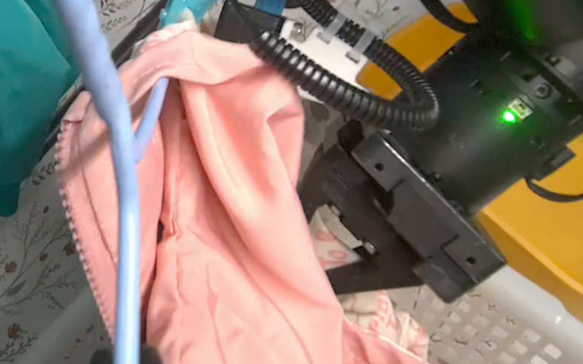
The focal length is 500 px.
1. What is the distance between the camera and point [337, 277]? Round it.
0.27 m
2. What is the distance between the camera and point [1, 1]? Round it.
0.20 m
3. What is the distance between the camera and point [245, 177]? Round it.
0.18 m
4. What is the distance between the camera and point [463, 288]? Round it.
0.25 m
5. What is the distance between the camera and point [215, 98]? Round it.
0.17 m
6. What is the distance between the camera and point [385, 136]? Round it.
0.23 m
